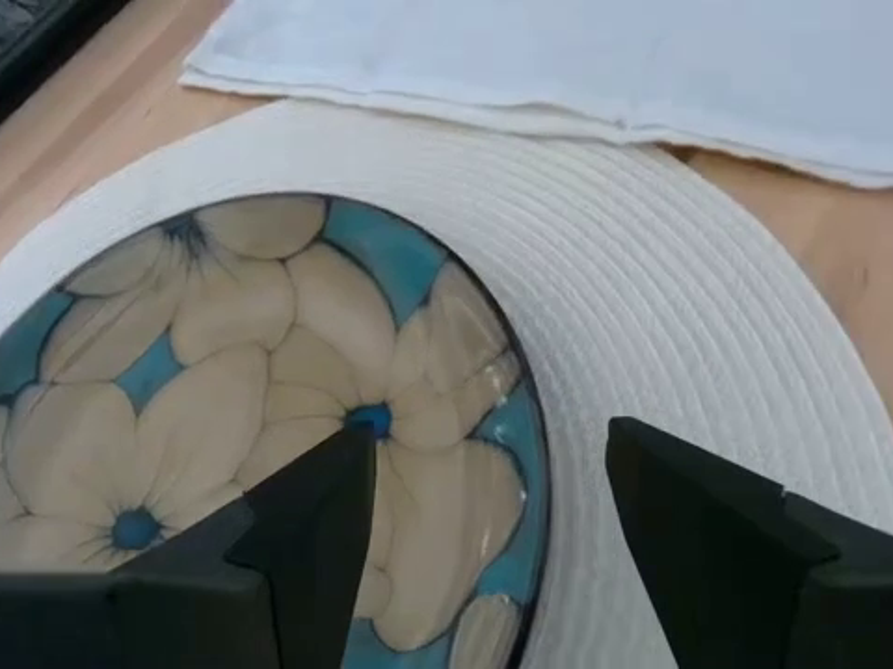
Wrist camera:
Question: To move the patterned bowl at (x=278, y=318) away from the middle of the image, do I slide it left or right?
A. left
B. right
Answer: A

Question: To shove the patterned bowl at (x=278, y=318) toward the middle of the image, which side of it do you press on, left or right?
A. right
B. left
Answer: B

